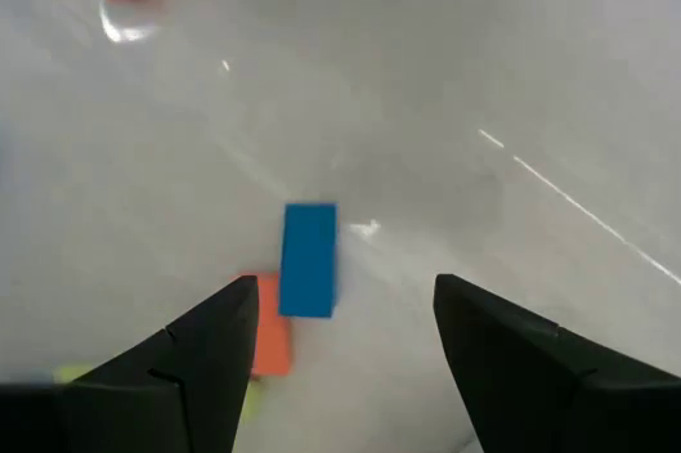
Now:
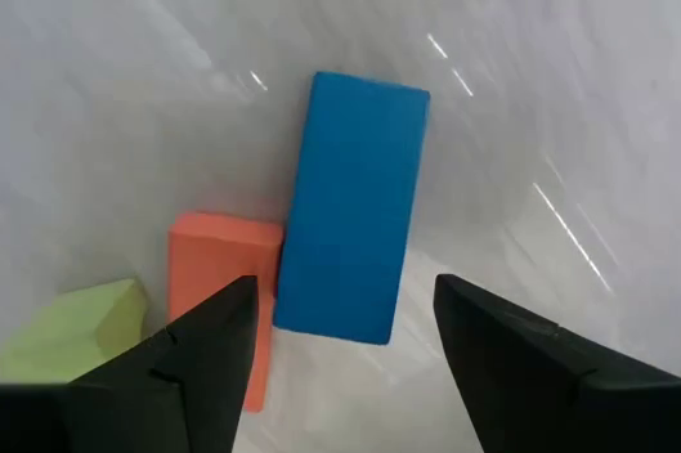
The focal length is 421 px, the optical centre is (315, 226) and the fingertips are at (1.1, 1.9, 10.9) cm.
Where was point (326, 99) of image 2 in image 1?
[291, 213]
